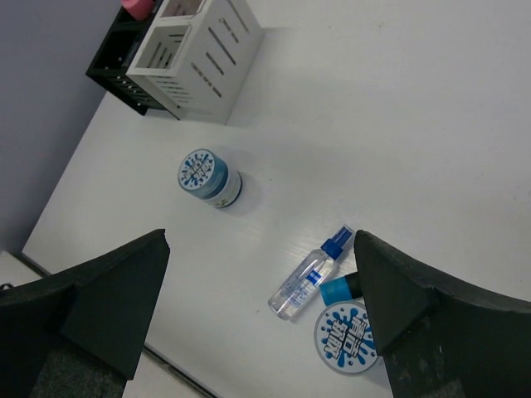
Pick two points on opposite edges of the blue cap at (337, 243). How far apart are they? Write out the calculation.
Actual size: about 3.8 cm
Opposite edges: (327, 254), (350, 230)
Apparent size = sqrt((350 - 327)^2 + (254 - 230)^2) = 33 px
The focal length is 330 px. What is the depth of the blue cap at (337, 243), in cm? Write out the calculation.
Depth = focal length * actual size / apparent size = 330 * 3.8 / 33 = 38.0 cm
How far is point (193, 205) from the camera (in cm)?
51.0
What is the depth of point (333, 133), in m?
0.45
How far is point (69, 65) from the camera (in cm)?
70.6
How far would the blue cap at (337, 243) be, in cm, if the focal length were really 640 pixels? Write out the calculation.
Depth = focal length * actual size / apparent size = 640 * 3.8 / 33 = 73.7 cm
